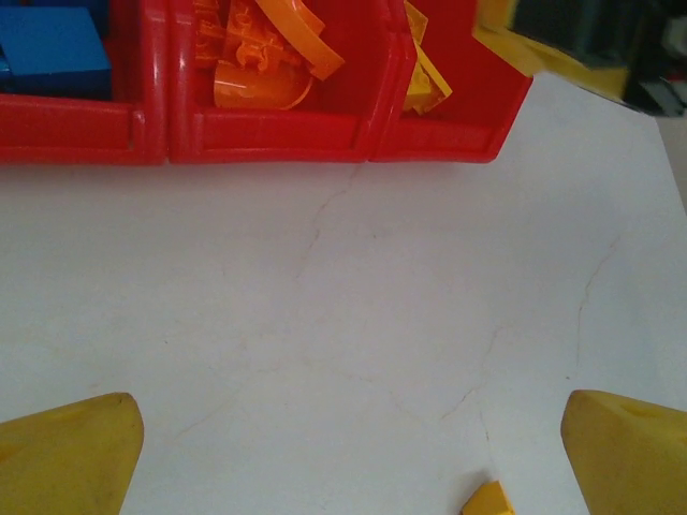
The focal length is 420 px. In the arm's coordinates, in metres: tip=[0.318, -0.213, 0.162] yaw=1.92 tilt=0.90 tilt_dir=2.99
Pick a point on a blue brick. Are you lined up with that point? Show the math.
Blue brick: at (50, 45)
Going straight down, the gripper lands at: (202, 401)
Offset right in the image ≈ -0.088 m
Offset up in the image ≈ 0.150 m
Image right, in the arm's axes = (cos(yaw), sin(yaw)) = (cos(1.92), sin(1.92)) = (-0.342, 0.940)
Image up, in the arm's axes = (-sin(yaw), cos(yaw)) = (-0.940, -0.342)
Move = offset right × image right + offset up × image up = -0.088 × (-0.342, 0.940) + 0.150 × (-0.940, -0.342) = (-0.111, -0.134) m
New position = tip + move = (0.318, -0.213) + (-0.111, -0.134) = (0.207, -0.347) m
Length of the move = √((-0.111)² + (-0.134)²) = 0.174 m
Lined up (within 0.02 m)? 0.174 ≥ 0.02, so no
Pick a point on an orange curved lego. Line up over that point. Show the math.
Orange curved lego: at (325, 61)
Going straight down, the gripper lands at: (202, 401)
Offset right in the image ≈ 0.042 m
Offset up in the image ≈ 0.189 m
Image right, in the arm's axes = (cos(yaw), sin(yaw)) = (cos(1.92), sin(1.92)) = (-0.342, 0.940)
Image up, in the arm's axes = (-sin(yaw), cos(yaw)) = (-0.940, -0.342)
Move = offset right × image right + offset up × image up = 0.042 × (-0.342, 0.940) + 0.189 × (-0.940, -0.342) = (-0.192, -0.025) m
New position = tip + move = (0.318, -0.213) + (-0.192, -0.025) = (0.126, -0.238) m
Length of the move = √((-0.192)² + (-0.025)²) = 0.194 m
Lined up before moving (within 0.02 m)? 0.194 ≥ 0.02, so no
